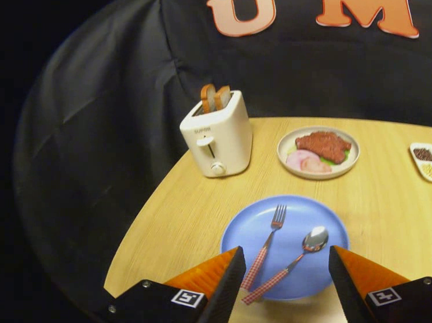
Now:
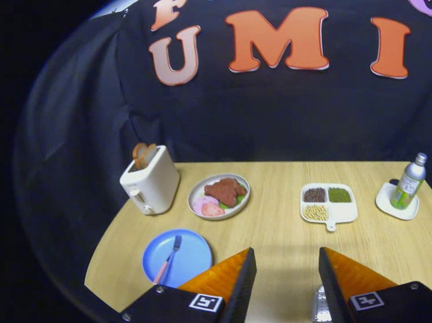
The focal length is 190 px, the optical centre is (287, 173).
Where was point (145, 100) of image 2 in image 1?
[199, 54]
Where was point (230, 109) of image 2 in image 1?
[315, 62]
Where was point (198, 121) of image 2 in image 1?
[272, 73]
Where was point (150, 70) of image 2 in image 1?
[206, 25]
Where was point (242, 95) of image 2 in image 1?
[332, 48]
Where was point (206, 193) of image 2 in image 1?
[299, 147]
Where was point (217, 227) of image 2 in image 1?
[327, 188]
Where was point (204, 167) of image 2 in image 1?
[281, 123]
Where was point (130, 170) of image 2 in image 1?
[195, 113]
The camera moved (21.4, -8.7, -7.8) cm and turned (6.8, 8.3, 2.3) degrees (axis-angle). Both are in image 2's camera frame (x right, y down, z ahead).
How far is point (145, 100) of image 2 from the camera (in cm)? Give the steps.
Same point in image 1: (199, 54)
Lens distortion: too large to triangulate
Estimated depth ≈ 65.8 cm
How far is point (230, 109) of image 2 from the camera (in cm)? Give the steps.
Same point in image 1: (315, 62)
Lens distortion: too large to triangulate
Estimated depth ≈ 66.0 cm
